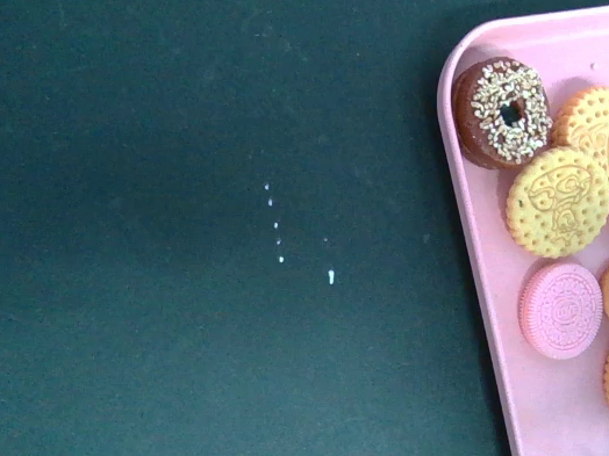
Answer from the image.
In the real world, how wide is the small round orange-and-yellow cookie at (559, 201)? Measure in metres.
0.048 m

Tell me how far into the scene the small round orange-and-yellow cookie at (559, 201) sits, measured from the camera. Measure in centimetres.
21.5 cm

